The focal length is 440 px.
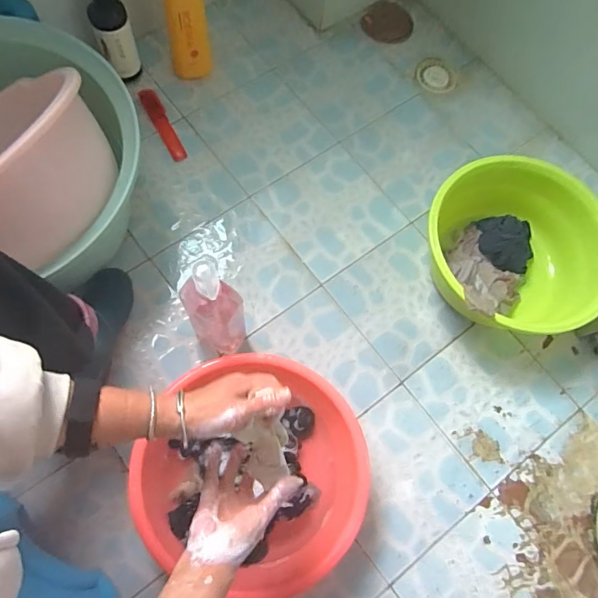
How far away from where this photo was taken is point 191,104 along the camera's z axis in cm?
99.8

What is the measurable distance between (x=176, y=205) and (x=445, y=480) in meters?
0.753

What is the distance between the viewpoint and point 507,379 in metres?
0.851

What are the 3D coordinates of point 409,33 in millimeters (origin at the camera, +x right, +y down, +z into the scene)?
(269, -649, 1147)

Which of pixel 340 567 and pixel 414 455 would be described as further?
pixel 414 455

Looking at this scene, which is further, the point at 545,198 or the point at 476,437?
the point at 545,198

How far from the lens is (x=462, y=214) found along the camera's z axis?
952 millimetres

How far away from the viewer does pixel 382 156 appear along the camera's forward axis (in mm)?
1016

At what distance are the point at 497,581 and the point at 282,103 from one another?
1.046 m

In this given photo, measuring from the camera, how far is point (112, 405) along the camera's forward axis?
1.269 feet

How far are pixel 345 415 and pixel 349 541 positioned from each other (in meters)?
0.183

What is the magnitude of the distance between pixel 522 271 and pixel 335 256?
374 millimetres

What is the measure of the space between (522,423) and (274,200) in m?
0.660

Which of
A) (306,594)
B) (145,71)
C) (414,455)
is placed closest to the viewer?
(306,594)

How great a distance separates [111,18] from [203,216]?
411 mm

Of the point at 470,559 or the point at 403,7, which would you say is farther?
the point at 403,7

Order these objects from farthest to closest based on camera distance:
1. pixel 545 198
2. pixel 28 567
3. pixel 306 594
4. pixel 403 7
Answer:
1. pixel 403 7
2. pixel 545 198
3. pixel 306 594
4. pixel 28 567

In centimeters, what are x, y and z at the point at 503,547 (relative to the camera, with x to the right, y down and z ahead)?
(35.5, 43.3, 73.6)

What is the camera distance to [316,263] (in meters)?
0.907

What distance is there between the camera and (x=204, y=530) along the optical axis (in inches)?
16.47

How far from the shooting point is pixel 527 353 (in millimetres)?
874

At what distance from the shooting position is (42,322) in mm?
509

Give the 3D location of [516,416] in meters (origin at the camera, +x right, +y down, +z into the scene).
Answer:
(0.409, 0.224, 0.823)
